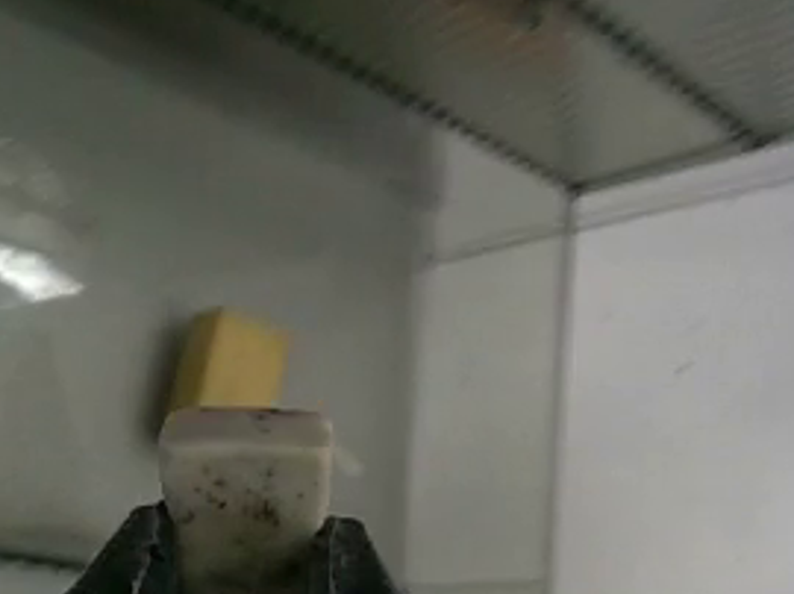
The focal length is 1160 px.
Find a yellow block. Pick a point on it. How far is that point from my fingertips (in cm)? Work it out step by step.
Where the fingertips would meet: pixel (254, 541), depth ≈ 14.9 cm
Yellow block: pixel (230, 351), depth ≈ 27.6 cm
Forward = object depth − fingertip depth = 27.6 − 14.9 = 12.7 cm
Right of the fingertips ≈ -1.0 cm
Down from the fingertips ≈ -3.1 cm
Total distance = √(forward² + right² + down²) = √(12.7² + (-1.0)² + (-3.1)²) = 13.1 cm
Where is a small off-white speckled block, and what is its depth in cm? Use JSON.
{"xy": [251, 474], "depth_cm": 12.5}
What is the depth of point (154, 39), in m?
0.291
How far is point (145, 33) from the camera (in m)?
0.289
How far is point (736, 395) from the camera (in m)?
0.496
